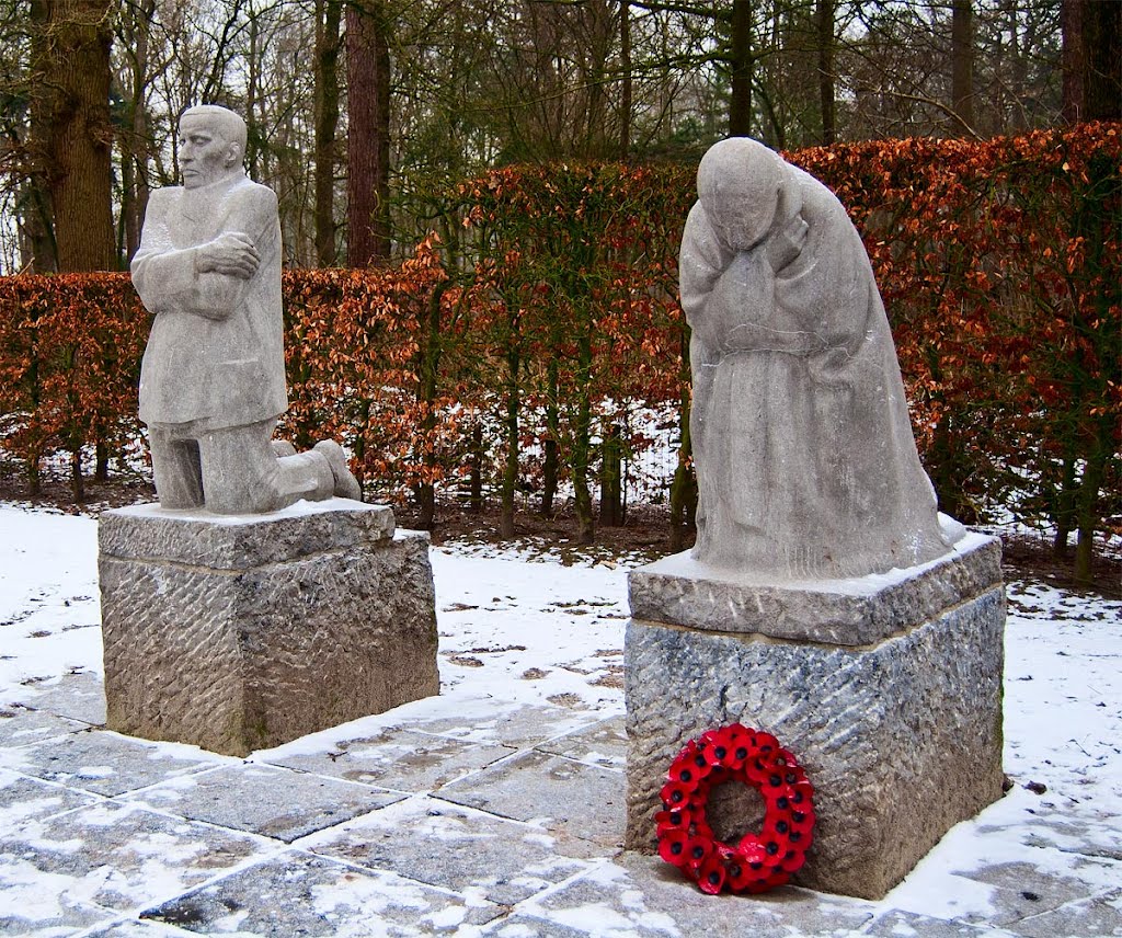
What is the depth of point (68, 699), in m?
5.67
